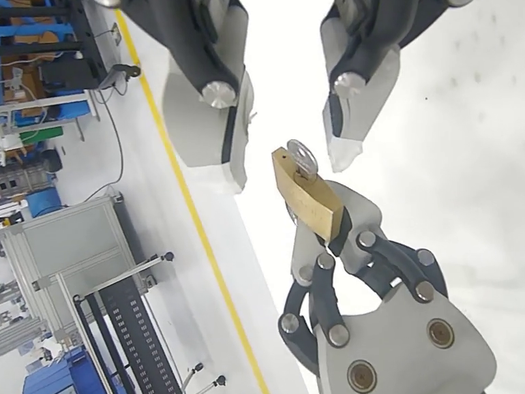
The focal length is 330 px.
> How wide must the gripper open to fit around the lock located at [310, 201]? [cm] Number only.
2.4
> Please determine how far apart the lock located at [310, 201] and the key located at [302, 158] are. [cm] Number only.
2.9
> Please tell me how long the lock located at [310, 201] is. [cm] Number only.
5.0
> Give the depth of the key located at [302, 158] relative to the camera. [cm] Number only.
17.8
